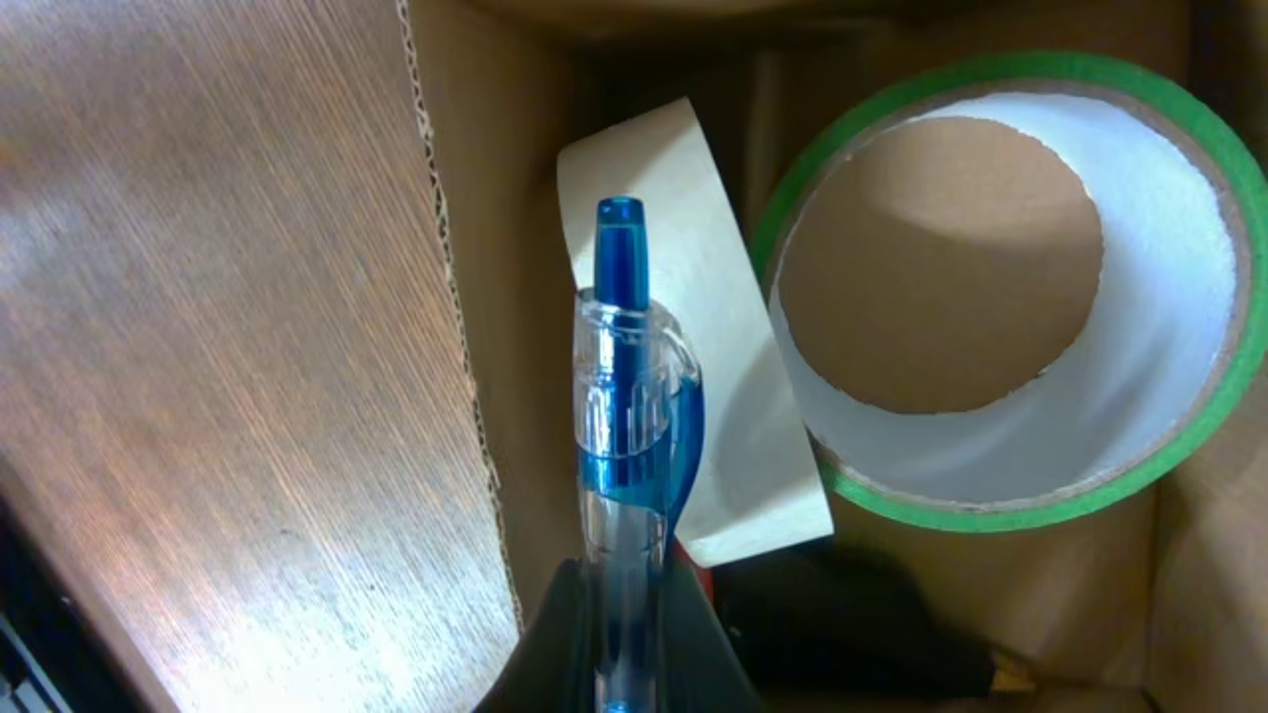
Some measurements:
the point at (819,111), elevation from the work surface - 0.0 cm
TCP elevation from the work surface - 10.0 cm
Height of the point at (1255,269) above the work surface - 4.0 cm
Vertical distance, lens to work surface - 17.9 cm
